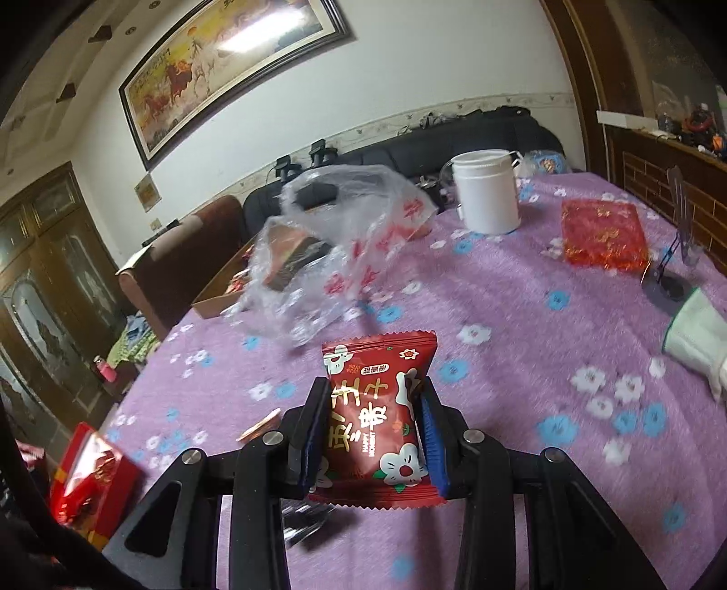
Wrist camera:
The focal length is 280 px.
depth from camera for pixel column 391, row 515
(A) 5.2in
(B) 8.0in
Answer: A
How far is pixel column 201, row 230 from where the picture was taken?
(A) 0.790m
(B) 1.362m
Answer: B
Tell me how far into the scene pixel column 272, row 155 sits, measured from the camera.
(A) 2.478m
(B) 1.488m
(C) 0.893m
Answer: B
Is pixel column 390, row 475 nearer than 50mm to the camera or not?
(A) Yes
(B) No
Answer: B
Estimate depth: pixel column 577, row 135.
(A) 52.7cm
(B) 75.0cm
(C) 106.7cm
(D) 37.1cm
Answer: C
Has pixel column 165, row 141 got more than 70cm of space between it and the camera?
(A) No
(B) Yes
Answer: B
